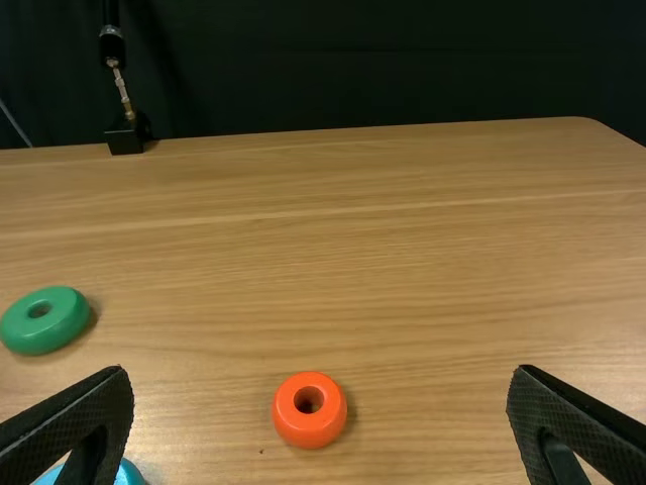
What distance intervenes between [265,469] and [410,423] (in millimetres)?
87

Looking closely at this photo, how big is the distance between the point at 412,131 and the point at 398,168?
0.401ft

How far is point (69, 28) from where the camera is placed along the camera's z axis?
1.916 feet

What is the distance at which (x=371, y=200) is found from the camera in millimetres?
430

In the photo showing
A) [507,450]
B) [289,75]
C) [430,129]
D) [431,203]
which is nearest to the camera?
[507,450]

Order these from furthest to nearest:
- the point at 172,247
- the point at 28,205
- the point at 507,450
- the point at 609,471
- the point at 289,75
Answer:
the point at 289,75 → the point at 28,205 → the point at 172,247 → the point at 507,450 → the point at 609,471

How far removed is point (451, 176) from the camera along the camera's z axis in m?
0.468

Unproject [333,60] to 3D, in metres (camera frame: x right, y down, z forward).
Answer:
(0.027, -0.295, 0.626)

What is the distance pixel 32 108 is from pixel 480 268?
73.9 centimetres

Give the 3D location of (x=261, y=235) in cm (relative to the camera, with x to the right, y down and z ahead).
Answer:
(-5.3, -0.8, 38.6)

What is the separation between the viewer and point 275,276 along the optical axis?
1.109 ft

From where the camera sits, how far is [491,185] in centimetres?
44.7

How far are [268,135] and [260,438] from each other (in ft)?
1.487

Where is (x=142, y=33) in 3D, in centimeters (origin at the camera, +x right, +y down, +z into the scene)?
(-27.3, -33.1, 60.9)

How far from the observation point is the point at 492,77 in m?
0.635

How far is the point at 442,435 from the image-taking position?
0.224 m

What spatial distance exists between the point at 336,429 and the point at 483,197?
1.028 ft

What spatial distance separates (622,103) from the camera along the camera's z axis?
2.144 feet

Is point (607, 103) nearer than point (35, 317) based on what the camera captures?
No

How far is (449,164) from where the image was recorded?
49.3cm

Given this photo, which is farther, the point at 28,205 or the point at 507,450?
the point at 28,205

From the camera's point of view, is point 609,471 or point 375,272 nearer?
point 609,471

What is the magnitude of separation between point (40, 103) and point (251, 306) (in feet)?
1.976
